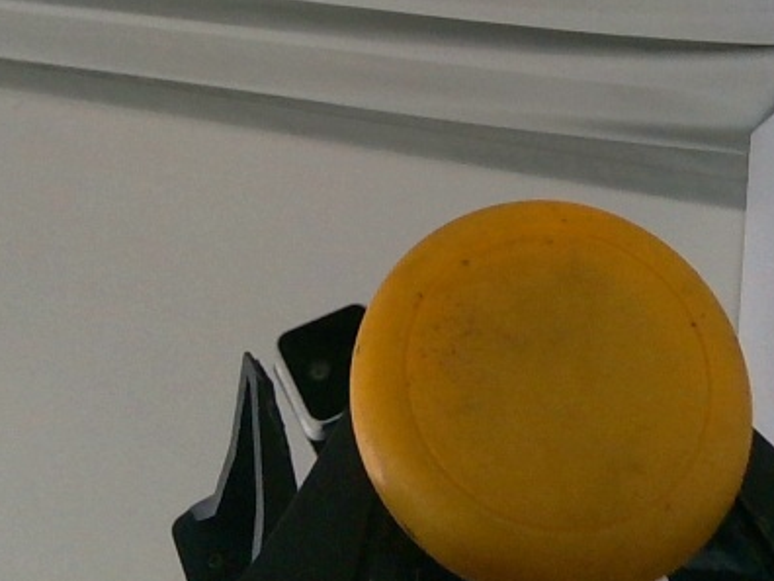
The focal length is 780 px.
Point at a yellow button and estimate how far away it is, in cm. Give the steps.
Position in the image: (552, 386)
Endpoints: (352, 402), (749, 402)
Size in the image = 749 - 352 = 397 px
Physical size ≈ 3.5 cm
Distance from the camera = focal length * physical size / size in the image = 780 * 3.5 / 397 = 6.9 cm
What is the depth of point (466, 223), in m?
0.074
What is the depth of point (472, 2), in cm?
62.0
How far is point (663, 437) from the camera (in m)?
0.066
